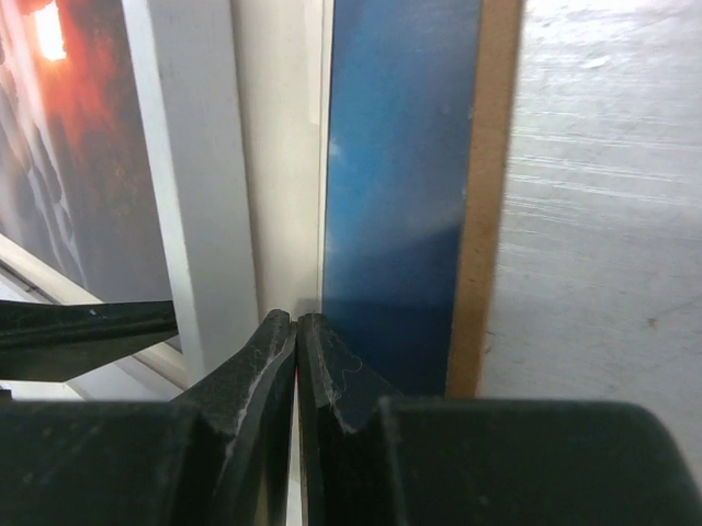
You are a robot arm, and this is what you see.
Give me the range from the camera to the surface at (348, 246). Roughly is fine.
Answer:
13 centimeters
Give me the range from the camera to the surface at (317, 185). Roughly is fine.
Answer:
13 centimeters
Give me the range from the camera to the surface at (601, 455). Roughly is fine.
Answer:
3 centimeters
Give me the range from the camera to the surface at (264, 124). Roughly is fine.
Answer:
14 centimeters
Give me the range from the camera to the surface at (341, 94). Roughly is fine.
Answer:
12 centimeters
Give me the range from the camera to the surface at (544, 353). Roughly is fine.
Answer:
11 centimeters
